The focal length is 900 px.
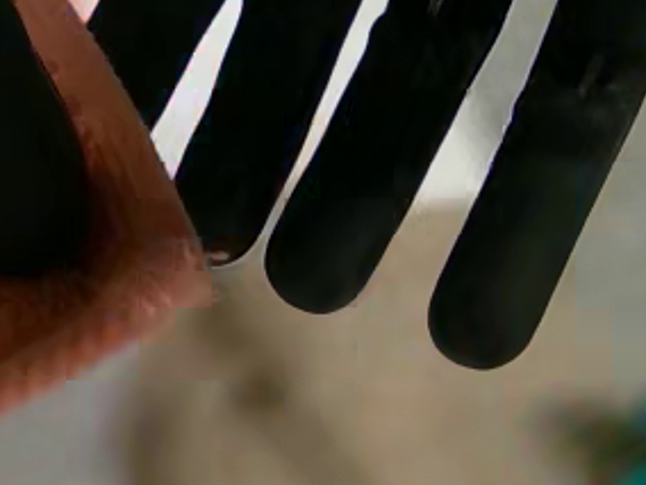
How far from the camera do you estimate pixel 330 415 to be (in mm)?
241

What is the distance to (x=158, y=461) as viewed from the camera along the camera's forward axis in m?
0.232

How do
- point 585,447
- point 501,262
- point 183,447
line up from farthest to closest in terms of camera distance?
1. point 585,447
2. point 183,447
3. point 501,262

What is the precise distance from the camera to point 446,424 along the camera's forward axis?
247mm

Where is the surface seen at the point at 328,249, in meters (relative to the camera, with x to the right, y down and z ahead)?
(0.001, 0.001, 0.130)

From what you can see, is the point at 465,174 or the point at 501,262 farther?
the point at 465,174

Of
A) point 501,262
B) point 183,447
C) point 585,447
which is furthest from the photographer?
point 585,447

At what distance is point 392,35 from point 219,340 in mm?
159

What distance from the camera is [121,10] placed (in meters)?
0.129

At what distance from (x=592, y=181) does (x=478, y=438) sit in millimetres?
139

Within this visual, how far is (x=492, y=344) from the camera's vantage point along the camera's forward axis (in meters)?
0.121

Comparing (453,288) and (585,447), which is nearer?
(453,288)

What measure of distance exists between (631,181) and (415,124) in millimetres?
518

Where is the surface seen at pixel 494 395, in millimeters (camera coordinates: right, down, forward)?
(49, 45, 265)

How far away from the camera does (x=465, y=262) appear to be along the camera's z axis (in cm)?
12.2

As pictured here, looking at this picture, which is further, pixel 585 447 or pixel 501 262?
pixel 585 447

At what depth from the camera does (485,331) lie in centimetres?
12.0

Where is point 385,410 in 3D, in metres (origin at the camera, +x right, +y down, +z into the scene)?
(0.017, 0.045, 0.242)

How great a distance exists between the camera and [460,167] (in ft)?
1.845

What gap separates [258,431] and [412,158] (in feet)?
0.427

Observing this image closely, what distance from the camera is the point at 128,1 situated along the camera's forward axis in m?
0.129

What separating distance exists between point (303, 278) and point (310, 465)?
0.384ft

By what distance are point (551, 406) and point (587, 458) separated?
24mm
